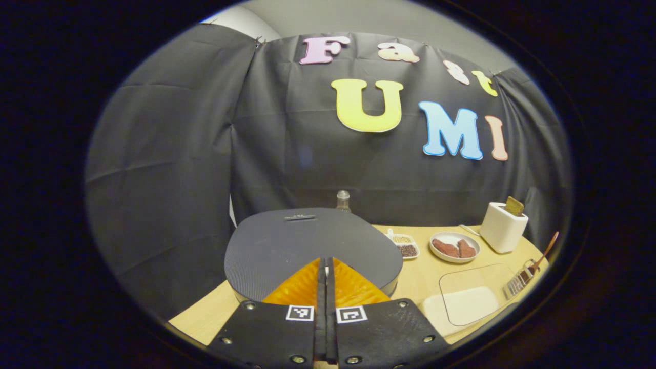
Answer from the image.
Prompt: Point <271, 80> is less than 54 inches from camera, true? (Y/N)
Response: Y

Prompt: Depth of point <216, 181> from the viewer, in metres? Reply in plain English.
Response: Measured from the camera, point <216, 181> is 0.711 metres away.

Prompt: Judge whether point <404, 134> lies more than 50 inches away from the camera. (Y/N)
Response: N

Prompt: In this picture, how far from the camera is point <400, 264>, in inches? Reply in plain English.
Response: The z-distance from the camera to point <400, 264> is 7.1 inches.

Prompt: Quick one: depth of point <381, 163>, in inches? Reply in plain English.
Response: The distance from the camera to point <381, 163> is 27.4 inches.

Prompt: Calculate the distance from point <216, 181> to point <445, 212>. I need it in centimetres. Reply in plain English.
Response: Taking depth into account, point <216, 181> and point <445, 212> are 121.6 centimetres apart.

